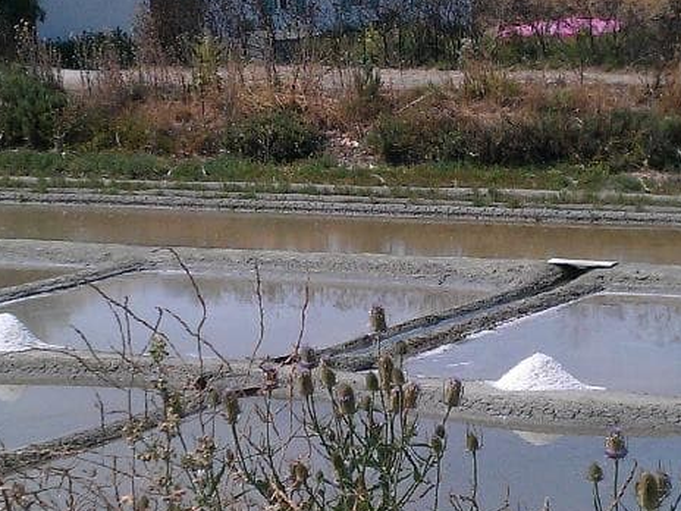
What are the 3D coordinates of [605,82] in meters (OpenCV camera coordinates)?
(3.13, -2.04, 19.34)

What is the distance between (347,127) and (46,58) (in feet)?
16.2

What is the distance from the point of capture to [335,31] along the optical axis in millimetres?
26810

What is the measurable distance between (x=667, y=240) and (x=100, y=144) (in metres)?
7.95

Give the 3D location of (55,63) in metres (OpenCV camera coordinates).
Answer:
(-4.06, -2.73, 22.81)

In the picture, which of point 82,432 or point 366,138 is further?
point 366,138

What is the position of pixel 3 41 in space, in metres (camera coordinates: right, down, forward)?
(-6.04, -3.84, 28.74)

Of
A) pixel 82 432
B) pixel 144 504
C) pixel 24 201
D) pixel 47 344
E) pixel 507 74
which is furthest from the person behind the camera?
pixel 507 74

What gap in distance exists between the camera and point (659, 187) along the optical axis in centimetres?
1532

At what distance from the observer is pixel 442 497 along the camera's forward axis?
20.7 feet

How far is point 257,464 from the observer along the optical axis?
5650 mm

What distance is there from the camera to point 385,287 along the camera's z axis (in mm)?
10994

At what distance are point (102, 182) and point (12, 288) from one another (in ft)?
18.3

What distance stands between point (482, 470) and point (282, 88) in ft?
41.9

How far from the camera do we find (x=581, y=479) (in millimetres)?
6634

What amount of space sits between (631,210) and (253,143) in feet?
17.5

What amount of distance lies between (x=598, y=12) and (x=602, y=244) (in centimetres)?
1240

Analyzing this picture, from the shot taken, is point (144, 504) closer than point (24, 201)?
Yes

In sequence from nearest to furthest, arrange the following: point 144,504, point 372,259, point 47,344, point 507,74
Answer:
point 144,504 < point 47,344 < point 372,259 < point 507,74

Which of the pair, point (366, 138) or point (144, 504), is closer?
point (144, 504)

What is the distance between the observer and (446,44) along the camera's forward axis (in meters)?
23.2

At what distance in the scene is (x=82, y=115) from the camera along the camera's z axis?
19.3 meters

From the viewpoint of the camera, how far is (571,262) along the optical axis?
441 inches
